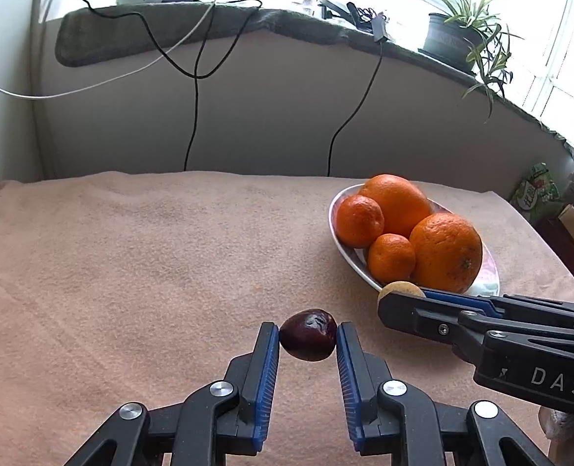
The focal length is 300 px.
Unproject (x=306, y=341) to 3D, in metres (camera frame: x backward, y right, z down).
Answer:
(-0.110, 0.007, 0.041)

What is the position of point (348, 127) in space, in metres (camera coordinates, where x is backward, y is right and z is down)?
(-0.489, 0.103, -0.181)

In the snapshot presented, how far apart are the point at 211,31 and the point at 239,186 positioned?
0.762ft

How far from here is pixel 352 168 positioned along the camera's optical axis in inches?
21.47

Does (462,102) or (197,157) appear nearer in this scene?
(197,157)

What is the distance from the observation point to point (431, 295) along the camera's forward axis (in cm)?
15.5

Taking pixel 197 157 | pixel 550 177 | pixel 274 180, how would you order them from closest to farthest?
pixel 274 180 < pixel 197 157 < pixel 550 177

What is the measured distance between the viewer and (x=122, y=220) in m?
0.246

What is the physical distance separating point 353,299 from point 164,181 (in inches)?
8.81

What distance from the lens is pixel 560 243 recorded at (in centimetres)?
62.9

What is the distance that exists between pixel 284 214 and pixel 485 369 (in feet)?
0.782

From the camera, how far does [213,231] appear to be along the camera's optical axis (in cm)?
25.7

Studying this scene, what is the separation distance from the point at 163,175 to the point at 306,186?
0.163 metres

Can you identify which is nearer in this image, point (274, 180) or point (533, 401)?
point (533, 401)

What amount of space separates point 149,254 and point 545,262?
53.3 cm

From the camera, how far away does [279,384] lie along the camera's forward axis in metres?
0.167

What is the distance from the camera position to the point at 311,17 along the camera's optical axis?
1.199 ft

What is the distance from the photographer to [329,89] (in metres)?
0.437

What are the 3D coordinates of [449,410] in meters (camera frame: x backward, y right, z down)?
(-0.065, 0.045, 0.049)

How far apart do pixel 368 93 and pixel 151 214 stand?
15.41 inches

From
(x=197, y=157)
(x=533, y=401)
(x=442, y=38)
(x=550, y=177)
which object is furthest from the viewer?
(x=550, y=177)

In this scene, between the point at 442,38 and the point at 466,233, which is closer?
the point at 466,233

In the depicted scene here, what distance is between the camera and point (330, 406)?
158 millimetres
